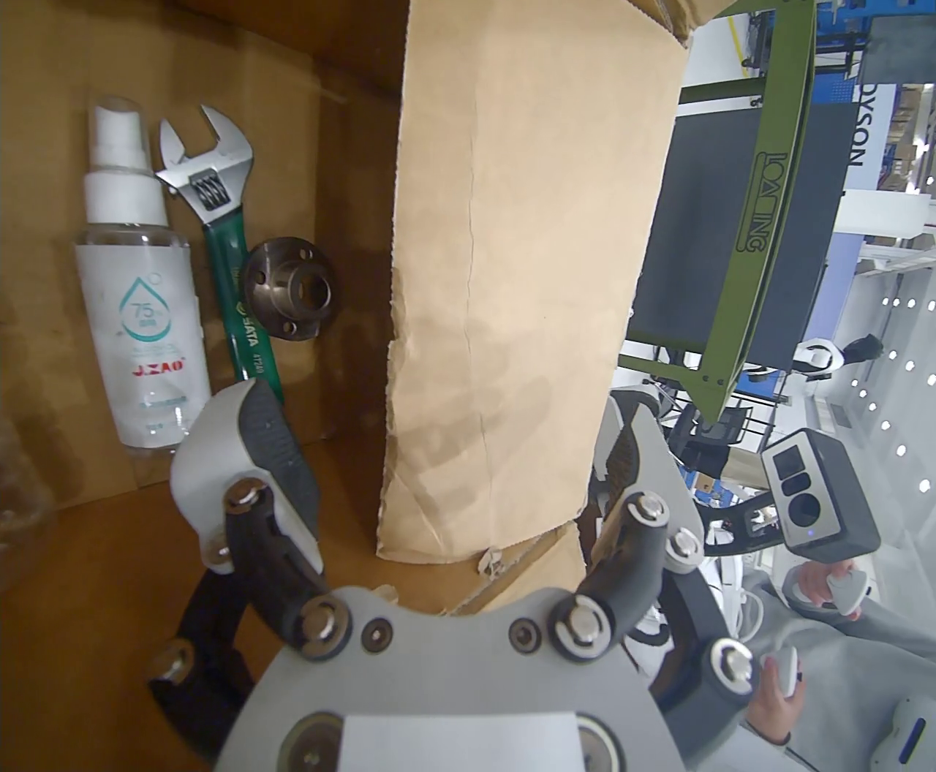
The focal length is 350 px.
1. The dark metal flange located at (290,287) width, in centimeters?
4.6 centimeters.
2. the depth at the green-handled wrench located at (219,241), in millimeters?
165 millimeters.
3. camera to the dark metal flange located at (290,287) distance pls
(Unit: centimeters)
18.2 centimeters.
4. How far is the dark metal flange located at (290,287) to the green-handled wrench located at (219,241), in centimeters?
3.8 centimeters.
